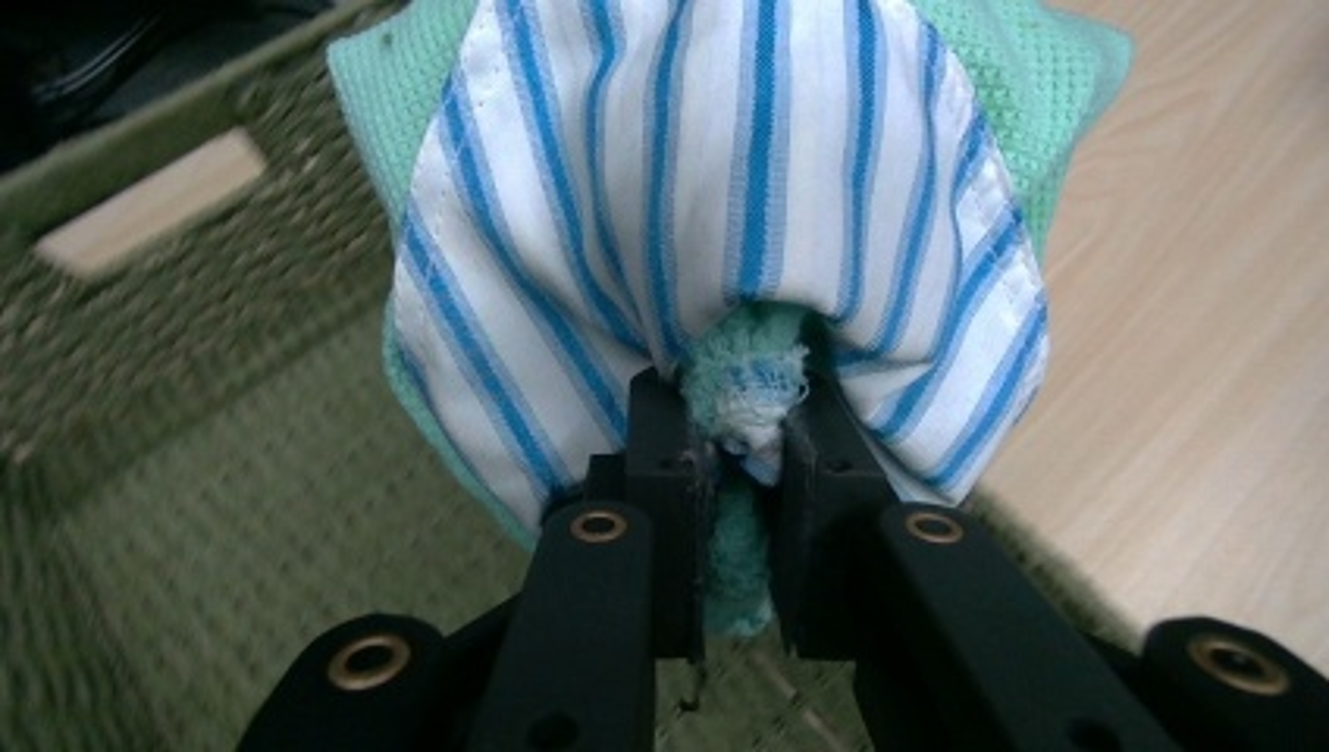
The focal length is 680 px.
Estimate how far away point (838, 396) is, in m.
0.094
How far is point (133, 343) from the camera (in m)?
0.296
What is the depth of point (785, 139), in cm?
7.8
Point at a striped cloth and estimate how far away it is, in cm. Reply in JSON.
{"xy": [700, 158], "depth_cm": 8.0}
